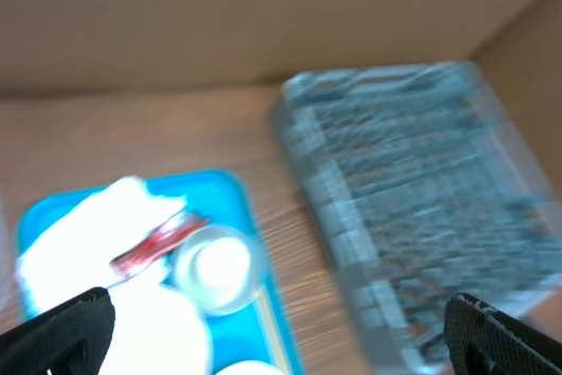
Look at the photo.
Question: Horizontal alignment with the white napkin at [162, 339] requires moving which way, left or right?
Answer: left

Question: you need to point at the white napkin at [162, 339] - up or down in your camera picture?
Answer: down

Question: Distance of the white napkin at [162, 339] from the lens in m? Just the number.
Answer: 0.442

